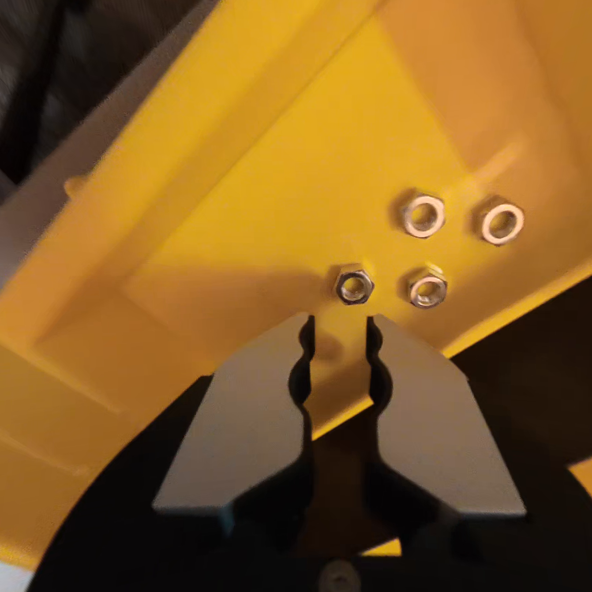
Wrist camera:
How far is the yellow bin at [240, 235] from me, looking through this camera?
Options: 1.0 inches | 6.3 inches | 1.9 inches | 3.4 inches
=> 6.3 inches
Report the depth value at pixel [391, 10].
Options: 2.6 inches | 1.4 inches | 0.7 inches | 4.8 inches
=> 4.8 inches
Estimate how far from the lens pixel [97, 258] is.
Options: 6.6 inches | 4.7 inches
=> 4.7 inches
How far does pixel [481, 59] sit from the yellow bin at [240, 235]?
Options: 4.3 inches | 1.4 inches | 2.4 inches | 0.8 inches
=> 4.3 inches
